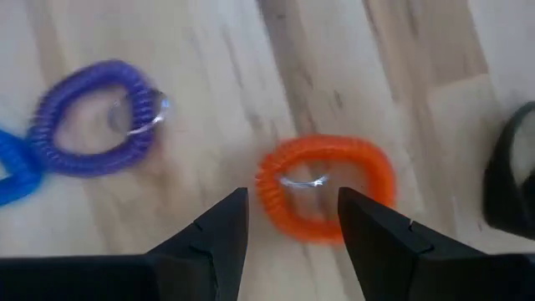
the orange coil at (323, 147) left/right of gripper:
right
